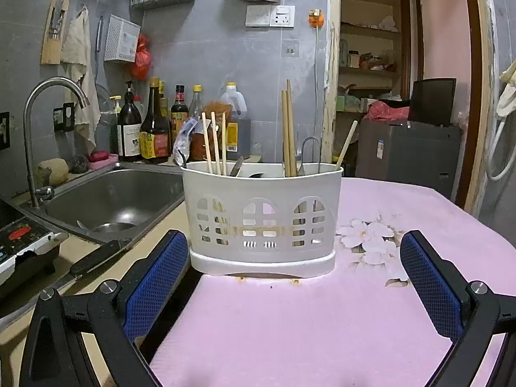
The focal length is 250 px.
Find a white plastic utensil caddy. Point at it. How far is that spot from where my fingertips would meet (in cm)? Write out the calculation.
Where the fingertips would meet: pixel (291, 226), depth ~ 13.1 cm
White plastic utensil caddy: pixel (272, 223), depth ~ 26.7 cm
Forward = object depth - fingertip depth = 26.7 - 13.1 = 13.6 cm
Right of the fingertips ~ -2.0 cm
Down from the fingertips ~ 3.3 cm
Distance = sqrt(forward**2 + right**2 + down**2) = sqrt(13.6**2 + (-2.0)**2 + 3.3**2) = 14.1 cm
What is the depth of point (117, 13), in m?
0.641
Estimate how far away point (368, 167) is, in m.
1.523
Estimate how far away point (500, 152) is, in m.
0.839
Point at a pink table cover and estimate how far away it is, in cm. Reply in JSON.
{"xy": [348, 343], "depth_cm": 18.3}
